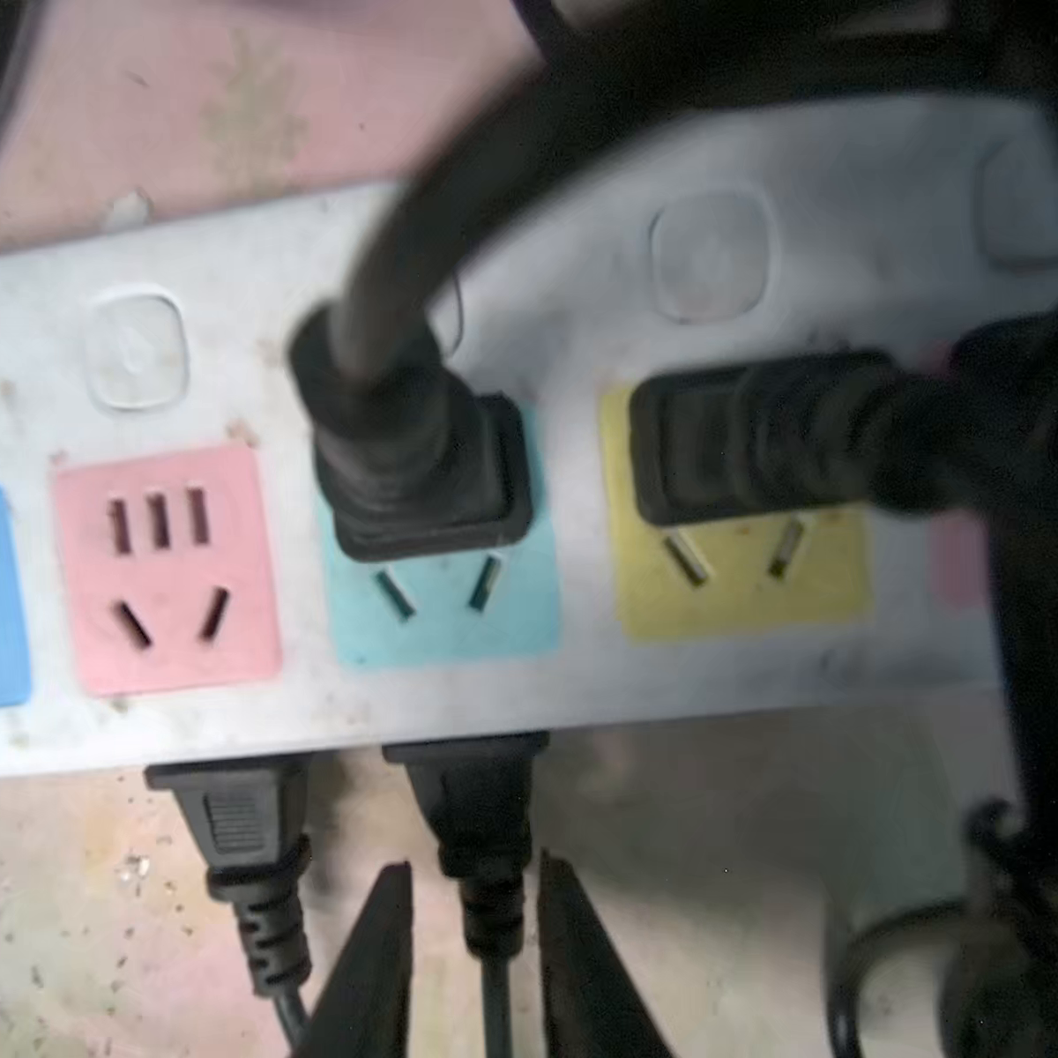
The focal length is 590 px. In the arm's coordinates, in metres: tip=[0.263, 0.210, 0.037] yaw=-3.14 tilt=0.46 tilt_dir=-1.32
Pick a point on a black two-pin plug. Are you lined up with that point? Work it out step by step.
Black two-pin plug: at (471, 787)
Going straight down, the gripper lands at: (463, 869)
Offset right in the image ≈ 0.001 m
Offset up in the image ≈ 0.013 m
Image right, in the arm's axes = (cos(yaw), sin(yaw)) = (cos(-3.14), sin(-3.14)) = (-1.000, -0.002)
Image up, in the arm's axes = (-sin(yaw), cos(yaw)) = (0.002, -1.000)
Move = offset right · image right + offset up · image up = 0.001 · (-1.000, -0.002) + 0.013 · (0.002, -1.000) = (-0.001, -0.013) m
Target = tip + move = (0.263, 0.210) + (-0.001, -0.013) = (0.262, 0.197) m
Distance to move = √((-0.001)² + (-0.013)²) = 0.013 m
Lined up (within 0.02 m)? 0.013 < 0.02, so yes
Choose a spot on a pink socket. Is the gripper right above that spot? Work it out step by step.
Pink socket: at (164, 569)
Going straight down, the gripper lands at: (463, 869)
Offset right in the image ≈ -0.046 m
Offset up in the image ≈ 0.047 m
Image right, in the arm's axes = (cos(yaw), sin(yaw)) = (cos(-3.14), sin(-3.14)) = (-1.000, -0.002)
Image up, in the arm's axes = (-sin(yaw), cos(yaw)) = (0.002, -1.000)
Move = offset right · image right + offset up · image up = -0.046 · (-1.000, -0.002) + 0.047 · (0.002, -1.000) = (0.046, -0.047) m
Target = tip + move = (0.263, 0.210) + (0.046, -0.047) = (0.309, 0.163) m
Distance to move = √(0.046² + (-0.047)²) = 0.066 m
Lined up (within 0.02 m)? 0.066 ≥ 0.02, so no
